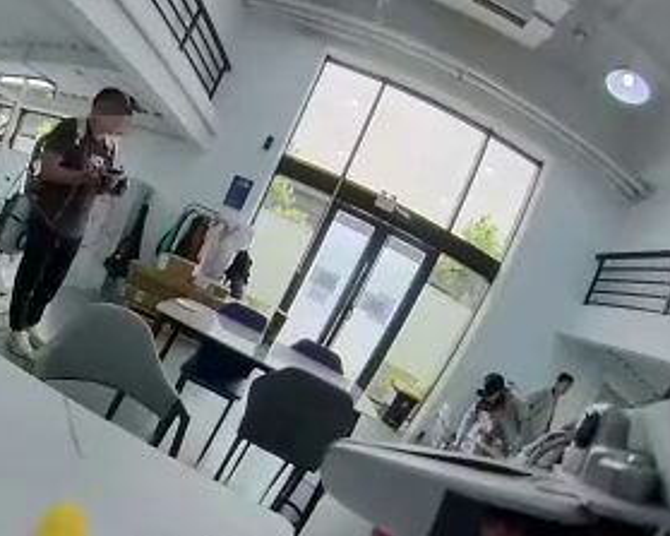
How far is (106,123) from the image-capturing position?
181.7 cm

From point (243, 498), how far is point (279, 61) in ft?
19.173

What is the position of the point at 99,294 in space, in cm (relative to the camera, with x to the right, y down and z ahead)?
(-303.4, 22.5, 412.3)

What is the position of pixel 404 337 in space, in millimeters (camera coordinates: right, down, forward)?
(990, 934, 5292)

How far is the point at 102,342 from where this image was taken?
94.0cm

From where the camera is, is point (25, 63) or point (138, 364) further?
point (25, 63)

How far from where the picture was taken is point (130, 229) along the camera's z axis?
4.533m

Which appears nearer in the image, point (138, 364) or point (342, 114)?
point (138, 364)

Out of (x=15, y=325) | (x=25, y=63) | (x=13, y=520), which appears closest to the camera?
(x=13, y=520)

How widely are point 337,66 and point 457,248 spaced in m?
3.068

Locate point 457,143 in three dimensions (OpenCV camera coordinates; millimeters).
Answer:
(1786, -1783, 5604)

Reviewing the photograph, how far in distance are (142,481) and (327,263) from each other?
4.851 meters

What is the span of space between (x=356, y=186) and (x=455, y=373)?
2.853 meters

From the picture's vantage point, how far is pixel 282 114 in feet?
16.974

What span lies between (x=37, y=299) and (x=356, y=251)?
4123 millimetres

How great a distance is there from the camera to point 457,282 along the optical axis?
5451 mm

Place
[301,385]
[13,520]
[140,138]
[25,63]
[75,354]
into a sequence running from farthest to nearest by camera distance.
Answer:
[140,138] > [25,63] > [301,385] > [75,354] > [13,520]

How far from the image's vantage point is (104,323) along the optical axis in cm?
95.6

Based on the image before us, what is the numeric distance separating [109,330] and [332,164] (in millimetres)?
4748

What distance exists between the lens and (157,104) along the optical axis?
3796 millimetres

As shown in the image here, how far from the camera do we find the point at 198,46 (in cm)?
422.0

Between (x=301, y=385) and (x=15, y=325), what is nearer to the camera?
(x=301, y=385)

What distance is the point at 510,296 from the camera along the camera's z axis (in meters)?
5.301
